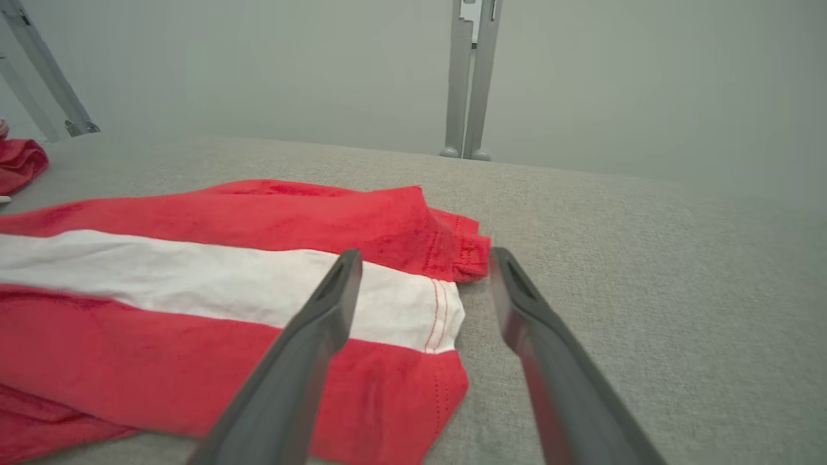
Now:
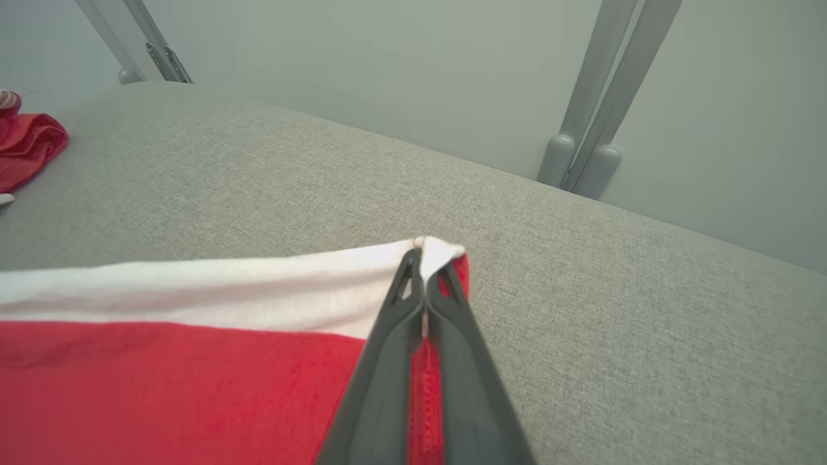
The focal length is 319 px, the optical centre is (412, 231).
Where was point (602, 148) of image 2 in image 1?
[476, 152]
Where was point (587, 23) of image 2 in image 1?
[444, 69]
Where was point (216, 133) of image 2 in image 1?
[189, 146]
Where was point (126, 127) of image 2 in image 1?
[104, 151]
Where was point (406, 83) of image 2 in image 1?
[327, 125]
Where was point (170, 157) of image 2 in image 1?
[156, 159]
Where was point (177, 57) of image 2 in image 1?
[99, 128]
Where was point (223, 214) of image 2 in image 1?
[216, 178]
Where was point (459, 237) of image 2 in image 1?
[383, 171]
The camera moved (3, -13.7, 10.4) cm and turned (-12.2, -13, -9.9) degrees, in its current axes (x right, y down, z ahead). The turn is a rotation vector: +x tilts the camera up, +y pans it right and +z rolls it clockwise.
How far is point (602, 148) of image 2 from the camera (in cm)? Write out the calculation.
Match in image 1: (476, 152)
Lens distortion: small
Without the rotation = (476, 152) rotated by (12.2, 13, 9.9) degrees = (587, 86)
Shift in y = 86 - 148 = -62 px
Pixels from centre = 86 - 231 = -145 px
Depth = (focal length · move down - pixels from centre · move ahead) / shift = (319 · (-13.7) - (-145) · 10.4) / (-62) = (-4370.3 - (-1508)) / (-62) = -2862.3 / (-62) = 46.2 cm
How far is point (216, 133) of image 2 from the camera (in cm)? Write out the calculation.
Match in image 1: (189, 146)
Lens distortion: small
Without the rotation = (189, 146) rotated by (12.2, 13, 9.9) degrees = (291, 52)
Shift in y = 52 - 133 = -81 px
Pixels from centre = 52 - 231 = -179 px
Depth = (focal length · move down - pixels from centre · move ahead) / shift = (319 · (-13.7) - (-179) · 10.4) / (-81) = (-4370.3 - (-1861.6)) / (-81) = -2508.7 / (-81) = 31.0 cm
